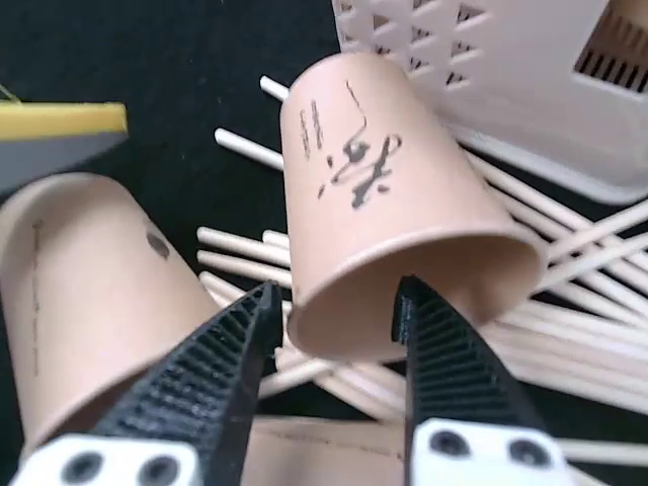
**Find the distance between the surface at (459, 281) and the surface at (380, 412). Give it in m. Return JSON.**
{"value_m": 0.056}

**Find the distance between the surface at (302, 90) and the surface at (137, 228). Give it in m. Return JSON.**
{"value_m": 0.077}

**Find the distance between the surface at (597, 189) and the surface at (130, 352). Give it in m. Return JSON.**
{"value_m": 0.177}

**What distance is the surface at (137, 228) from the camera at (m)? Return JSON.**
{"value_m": 0.166}

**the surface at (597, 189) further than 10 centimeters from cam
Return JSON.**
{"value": true}

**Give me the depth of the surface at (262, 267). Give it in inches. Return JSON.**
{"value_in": 7.8}

